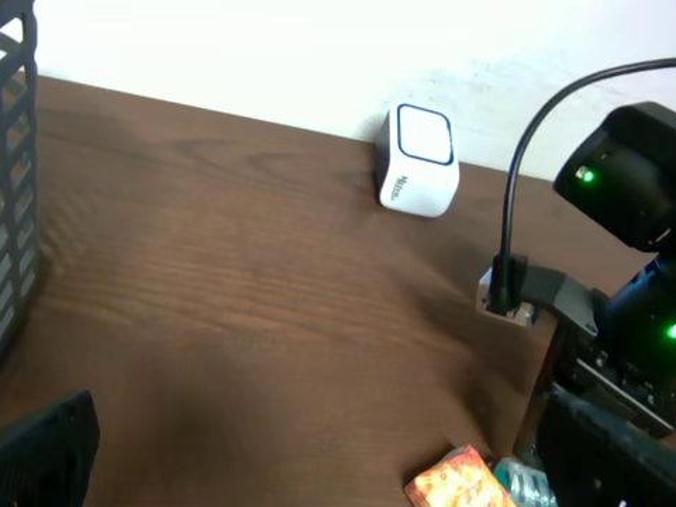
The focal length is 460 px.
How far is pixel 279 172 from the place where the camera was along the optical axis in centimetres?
54.6

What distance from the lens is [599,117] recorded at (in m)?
0.69

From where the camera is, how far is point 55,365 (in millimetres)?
303

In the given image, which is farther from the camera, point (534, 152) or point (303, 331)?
point (534, 152)

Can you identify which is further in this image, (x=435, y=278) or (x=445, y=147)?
(x=445, y=147)

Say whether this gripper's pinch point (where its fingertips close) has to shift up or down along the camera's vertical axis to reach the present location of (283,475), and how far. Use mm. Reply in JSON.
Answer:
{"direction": "down", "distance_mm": 114}

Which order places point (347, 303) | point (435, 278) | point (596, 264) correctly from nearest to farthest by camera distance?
1. point (347, 303)
2. point (435, 278)
3. point (596, 264)

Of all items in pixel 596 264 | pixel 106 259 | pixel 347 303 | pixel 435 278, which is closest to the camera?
pixel 106 259

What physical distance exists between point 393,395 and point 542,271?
0.15m

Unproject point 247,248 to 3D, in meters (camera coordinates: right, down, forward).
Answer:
(-0.088, -0.005, 0.439)

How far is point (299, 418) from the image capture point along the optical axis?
1.094 feet

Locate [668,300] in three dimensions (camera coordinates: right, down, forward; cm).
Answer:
(18.4, 2.6, 26.2)

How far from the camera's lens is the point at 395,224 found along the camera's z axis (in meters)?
0.54

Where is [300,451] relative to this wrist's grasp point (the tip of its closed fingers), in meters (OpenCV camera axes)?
(-0.020, 0.104, 0.222)

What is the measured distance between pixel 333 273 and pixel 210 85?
0.31 meters

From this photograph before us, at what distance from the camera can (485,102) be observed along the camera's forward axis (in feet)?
2.13

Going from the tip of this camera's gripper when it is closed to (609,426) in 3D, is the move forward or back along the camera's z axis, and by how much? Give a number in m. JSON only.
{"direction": "back", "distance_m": 0.017}

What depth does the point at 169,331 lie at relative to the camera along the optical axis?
1.147 feet

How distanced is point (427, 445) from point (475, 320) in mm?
157

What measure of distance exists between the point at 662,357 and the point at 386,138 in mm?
374

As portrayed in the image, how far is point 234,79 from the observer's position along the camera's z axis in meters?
0.58

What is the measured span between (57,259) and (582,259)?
23.86 inches

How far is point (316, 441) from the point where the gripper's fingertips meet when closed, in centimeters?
25.2

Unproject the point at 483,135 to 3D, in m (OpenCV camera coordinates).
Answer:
(0.214, -0.174, 0.686)

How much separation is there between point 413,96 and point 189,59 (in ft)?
0.97

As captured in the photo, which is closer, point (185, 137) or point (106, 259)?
point (106, 259)

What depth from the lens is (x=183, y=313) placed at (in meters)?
0.36
